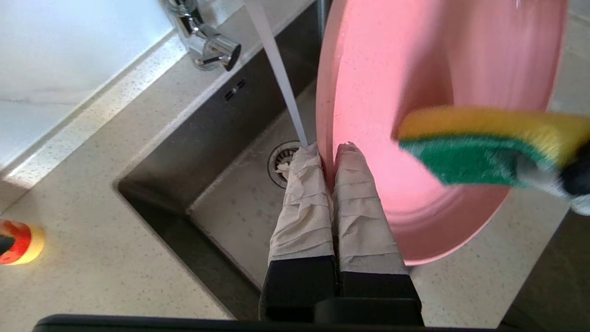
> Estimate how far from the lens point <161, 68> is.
About 47.8 centimetres
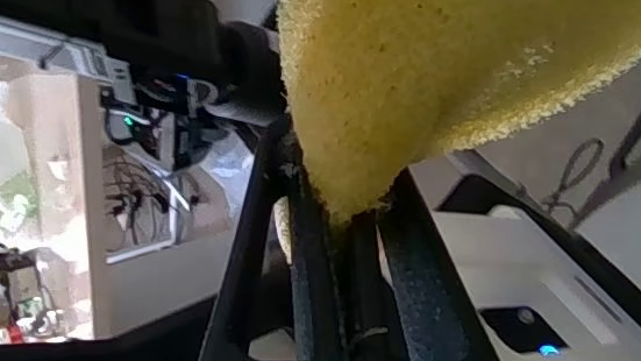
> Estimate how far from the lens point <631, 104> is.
About 116.2 centimetres
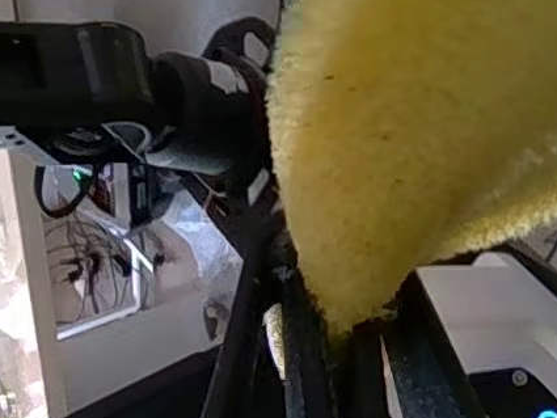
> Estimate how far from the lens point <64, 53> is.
About 54.1 centimetres
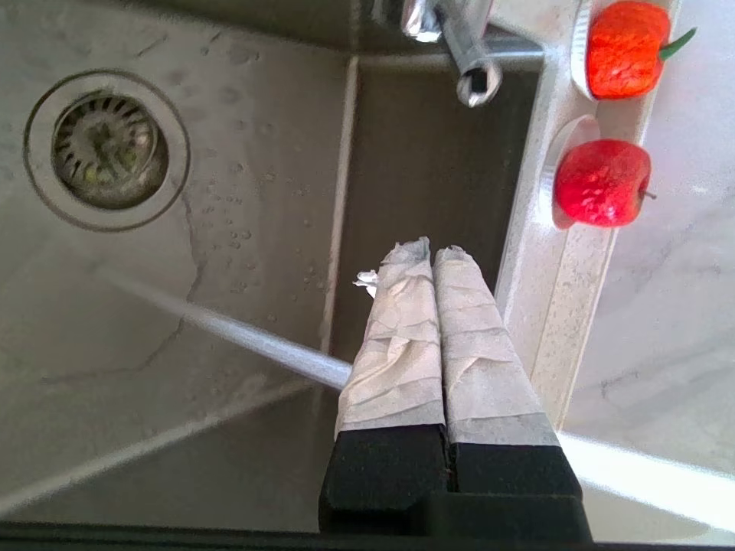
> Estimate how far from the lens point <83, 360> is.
About 36.5 centimetres
